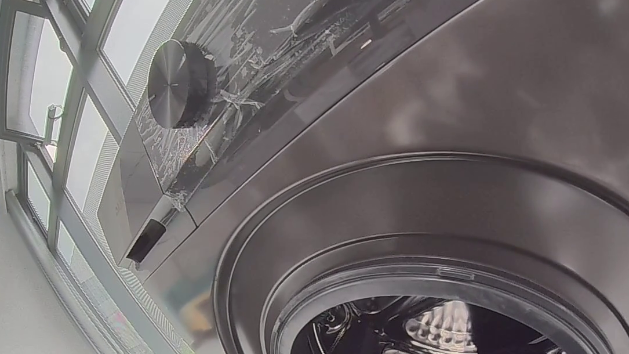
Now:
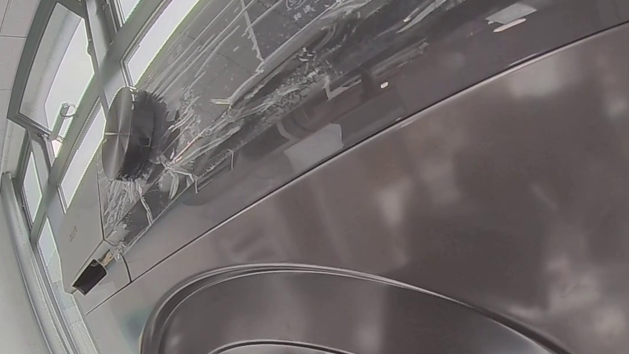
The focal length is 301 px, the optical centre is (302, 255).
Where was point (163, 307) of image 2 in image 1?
[234, 241]
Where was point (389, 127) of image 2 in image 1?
[437, 29]
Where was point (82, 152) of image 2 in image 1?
[80, 148]
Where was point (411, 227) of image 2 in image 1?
[466, 105]
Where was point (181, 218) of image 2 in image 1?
[248, 148]
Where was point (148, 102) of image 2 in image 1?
[195, 49]
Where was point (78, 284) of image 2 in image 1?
[133, 253]
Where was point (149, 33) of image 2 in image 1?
[119, 14]
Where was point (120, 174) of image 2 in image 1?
[178, 123]
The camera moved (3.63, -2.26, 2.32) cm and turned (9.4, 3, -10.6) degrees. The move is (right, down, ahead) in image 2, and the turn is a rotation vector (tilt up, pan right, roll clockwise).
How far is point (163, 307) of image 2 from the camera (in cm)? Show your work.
Same point in image 1: (234, 241)
Lens distortion: too large to triangulate
Depth by eye ≈ 21.0 cm
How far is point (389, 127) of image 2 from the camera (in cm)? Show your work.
Same point in image 1: (437, 29)
Lens distortion: too large to triangulate
Depth by eye ≈ 9.5 cm
